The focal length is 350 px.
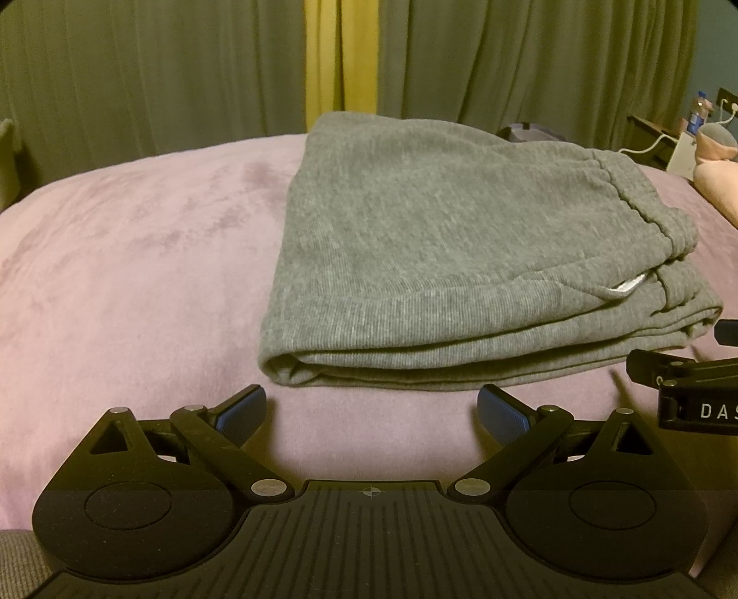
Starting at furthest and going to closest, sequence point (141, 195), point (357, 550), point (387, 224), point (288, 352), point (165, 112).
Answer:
1. point (165, 112)
2. point (141, 195)
3. point (387, 224)
4. point (288, 352)
5. point (357, 550)

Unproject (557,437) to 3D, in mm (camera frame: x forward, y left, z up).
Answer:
(73, -45, -31)

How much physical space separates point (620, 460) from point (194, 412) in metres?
0.108

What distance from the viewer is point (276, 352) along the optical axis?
125 mm

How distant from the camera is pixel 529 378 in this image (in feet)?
0.478

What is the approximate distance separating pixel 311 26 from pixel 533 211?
36.82 inches

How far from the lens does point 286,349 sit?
0.407 feet

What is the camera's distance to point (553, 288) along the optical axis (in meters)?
0.121

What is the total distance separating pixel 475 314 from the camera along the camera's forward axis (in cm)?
12.0

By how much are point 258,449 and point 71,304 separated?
0.606 feet

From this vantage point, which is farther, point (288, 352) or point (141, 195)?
point (141, 195)

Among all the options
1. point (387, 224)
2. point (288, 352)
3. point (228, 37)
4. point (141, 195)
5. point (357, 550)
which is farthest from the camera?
point (228, 37)

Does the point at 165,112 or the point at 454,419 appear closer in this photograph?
the point at 454,419

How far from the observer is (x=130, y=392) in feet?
0.447

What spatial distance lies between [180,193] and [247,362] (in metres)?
0.214

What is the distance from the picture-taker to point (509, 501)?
55 mm

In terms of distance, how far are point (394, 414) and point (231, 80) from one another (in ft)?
3.699

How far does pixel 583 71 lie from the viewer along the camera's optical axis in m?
0.887

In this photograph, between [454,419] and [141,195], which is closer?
[454,419]

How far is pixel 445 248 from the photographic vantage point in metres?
0.159

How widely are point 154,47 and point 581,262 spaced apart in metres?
1.265

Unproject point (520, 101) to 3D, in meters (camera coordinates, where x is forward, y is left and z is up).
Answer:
(1.008, -0.530, 0.743)

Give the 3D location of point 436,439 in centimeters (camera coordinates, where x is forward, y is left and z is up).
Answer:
(13.1, -2.6, -5.2)
